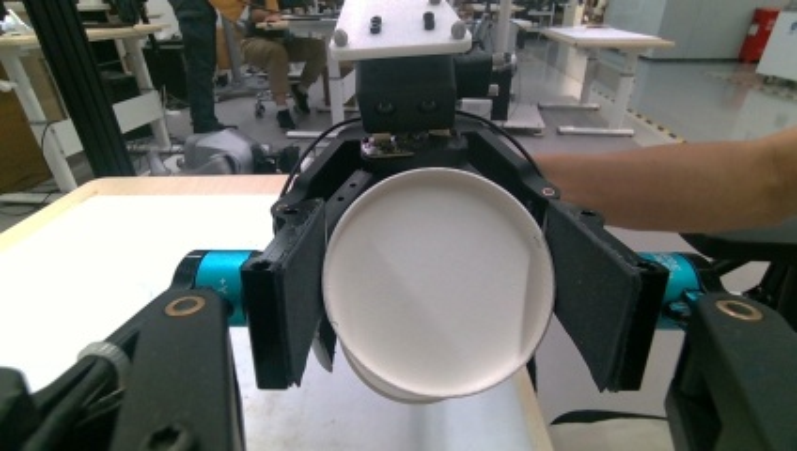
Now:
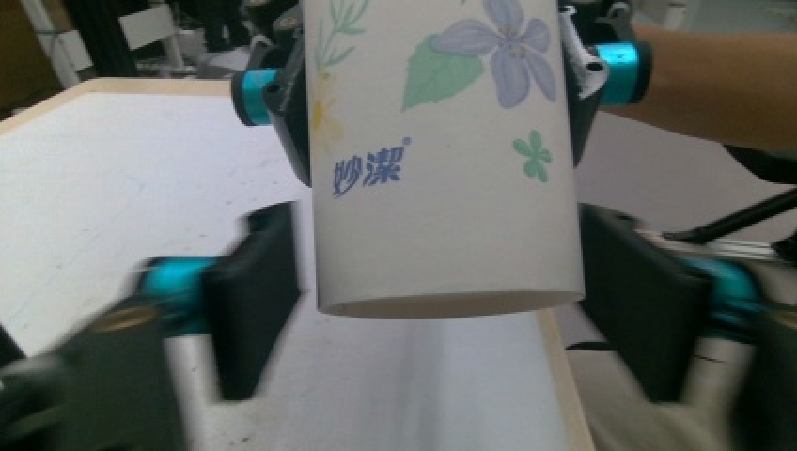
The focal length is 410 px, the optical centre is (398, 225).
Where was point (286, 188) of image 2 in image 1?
hidden
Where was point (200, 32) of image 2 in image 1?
[186, 112]
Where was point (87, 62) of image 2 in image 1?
[77, 148]
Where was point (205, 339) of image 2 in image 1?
on the gripper
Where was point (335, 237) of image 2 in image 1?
moved
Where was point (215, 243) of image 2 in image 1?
hidden
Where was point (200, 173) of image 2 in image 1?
hidden
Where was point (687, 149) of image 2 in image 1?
hidden
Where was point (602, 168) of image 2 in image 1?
hidden
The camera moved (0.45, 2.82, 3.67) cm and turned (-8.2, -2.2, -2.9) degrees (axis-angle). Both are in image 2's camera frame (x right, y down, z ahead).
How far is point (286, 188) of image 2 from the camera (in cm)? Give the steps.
In image 1: hidden, so can't triangulate
Estimated depth ≈ 34.1 cm
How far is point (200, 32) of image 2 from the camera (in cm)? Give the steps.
In image 1: (186, 112)
Lens distortion: small
With the camera's turn undone = (186, 112) rotated by (8.2, 2.2, 2.9) degrees = (203, 38)
Shift in y = 38 - 32 = 6 px, too small to triangulate
Estimated depth ≈ 247.7 cm
